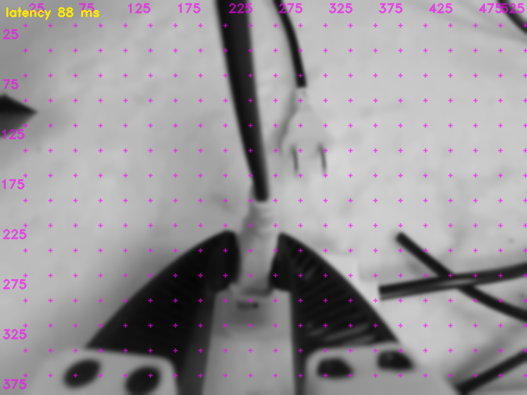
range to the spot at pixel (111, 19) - 0.221m
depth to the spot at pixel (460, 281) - 0.149m
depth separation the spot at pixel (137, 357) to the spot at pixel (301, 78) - 0.122m
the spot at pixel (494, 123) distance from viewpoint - 0.192m
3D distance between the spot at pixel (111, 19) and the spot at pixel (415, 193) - 0.199m
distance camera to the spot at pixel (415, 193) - 0.173m
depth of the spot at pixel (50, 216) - 0.164m
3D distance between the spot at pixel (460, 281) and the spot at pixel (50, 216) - 0.175m
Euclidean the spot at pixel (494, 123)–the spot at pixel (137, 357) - 0.196m
